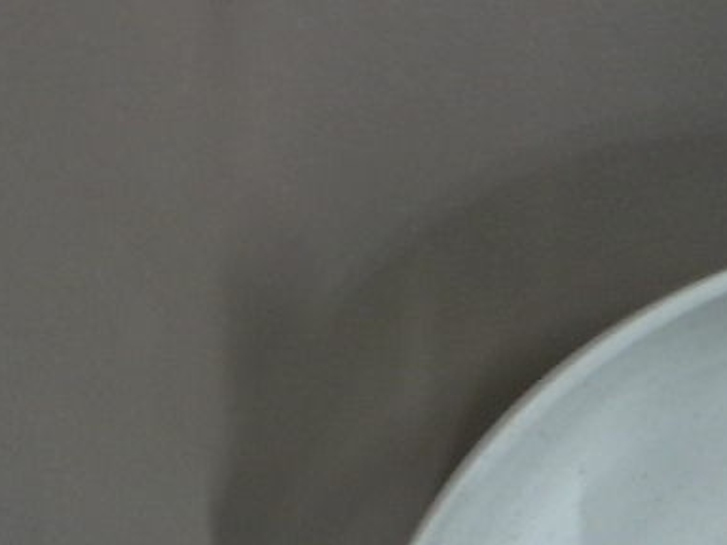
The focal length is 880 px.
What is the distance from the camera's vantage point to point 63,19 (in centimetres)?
14.6

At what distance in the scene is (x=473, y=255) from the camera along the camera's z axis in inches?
6.78

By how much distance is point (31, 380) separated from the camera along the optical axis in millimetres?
158

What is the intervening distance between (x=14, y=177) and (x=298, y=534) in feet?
0.287

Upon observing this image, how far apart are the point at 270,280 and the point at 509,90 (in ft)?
0.187

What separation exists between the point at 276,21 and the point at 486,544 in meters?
0.105

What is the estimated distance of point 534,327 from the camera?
0.178 metres

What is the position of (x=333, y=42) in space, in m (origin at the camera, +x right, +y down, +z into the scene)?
(-0.005, -0.041, 0.158)

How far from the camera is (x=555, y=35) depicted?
16.7cm

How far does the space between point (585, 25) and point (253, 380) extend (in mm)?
91

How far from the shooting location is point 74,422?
0.528 ft

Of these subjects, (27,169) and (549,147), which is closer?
(27,169)

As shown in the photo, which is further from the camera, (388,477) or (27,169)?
(388,477)

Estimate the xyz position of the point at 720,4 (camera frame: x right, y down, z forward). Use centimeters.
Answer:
(6.8, -5.1, 17.3)

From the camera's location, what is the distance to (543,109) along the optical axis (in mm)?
169

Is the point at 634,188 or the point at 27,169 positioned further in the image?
the point at 634,188

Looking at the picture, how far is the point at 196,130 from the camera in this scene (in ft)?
0.509

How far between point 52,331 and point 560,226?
98 mm

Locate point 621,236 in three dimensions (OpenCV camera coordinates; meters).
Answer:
(0.050, -0.007, 0.178)

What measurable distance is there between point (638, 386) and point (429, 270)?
0.044 m

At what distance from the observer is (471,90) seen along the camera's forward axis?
0.165m
